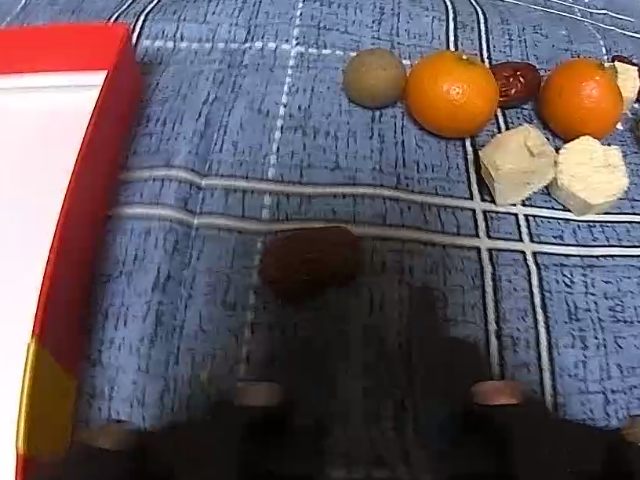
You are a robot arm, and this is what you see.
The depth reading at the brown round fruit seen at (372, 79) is 16.5 cm.
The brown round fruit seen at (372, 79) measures 2.2 cm across.
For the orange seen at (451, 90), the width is 3.2 cm.
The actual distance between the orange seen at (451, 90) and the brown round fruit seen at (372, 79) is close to 2.8 cm.
